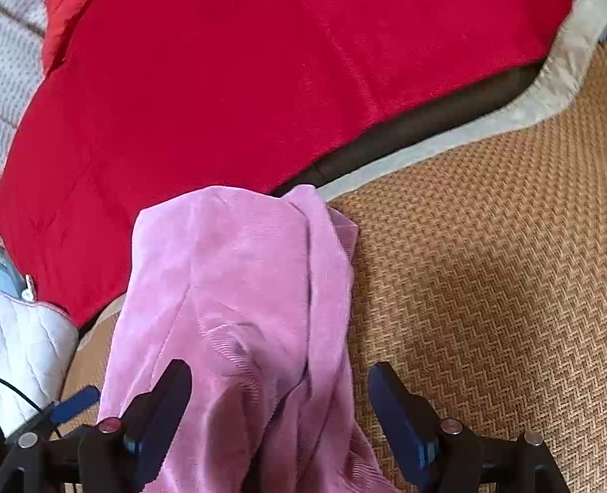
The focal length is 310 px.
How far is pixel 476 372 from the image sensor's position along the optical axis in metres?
0.130

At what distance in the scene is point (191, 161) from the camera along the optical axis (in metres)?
0.334

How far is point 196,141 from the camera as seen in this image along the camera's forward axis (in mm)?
323

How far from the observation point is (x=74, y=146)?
0.401 metres

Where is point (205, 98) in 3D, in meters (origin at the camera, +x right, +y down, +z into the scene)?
(-0.104, -0.167, 0.300)

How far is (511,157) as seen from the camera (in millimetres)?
193

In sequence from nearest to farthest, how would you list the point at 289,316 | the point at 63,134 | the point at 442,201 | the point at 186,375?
the point at 186,375, the point at 289,316, the point at 442,201, the point at 63,134

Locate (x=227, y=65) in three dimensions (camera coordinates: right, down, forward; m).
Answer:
(-0.074, -0.196, 0.278)

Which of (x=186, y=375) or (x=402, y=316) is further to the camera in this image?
(x=402, y=316)

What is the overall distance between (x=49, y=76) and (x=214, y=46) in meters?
0.407

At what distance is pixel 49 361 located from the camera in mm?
481

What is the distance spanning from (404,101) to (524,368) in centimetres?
22.6

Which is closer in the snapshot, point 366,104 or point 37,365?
point 366,104

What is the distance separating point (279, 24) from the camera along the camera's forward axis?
24.7cm

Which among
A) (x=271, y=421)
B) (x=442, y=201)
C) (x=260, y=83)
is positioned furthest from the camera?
(x=260, y=83)

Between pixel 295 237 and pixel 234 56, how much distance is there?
0.731 ft

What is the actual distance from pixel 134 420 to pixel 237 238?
14.9 centimetres

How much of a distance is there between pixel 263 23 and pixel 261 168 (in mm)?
161

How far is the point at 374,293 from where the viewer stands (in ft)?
0.632

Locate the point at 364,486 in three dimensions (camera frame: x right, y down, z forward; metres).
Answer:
(0.029, 0.102, 0.100)

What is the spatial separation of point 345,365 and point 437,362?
0.052 m

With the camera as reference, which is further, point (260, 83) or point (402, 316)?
point (260, 83)

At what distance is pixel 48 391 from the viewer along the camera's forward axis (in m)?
0.448
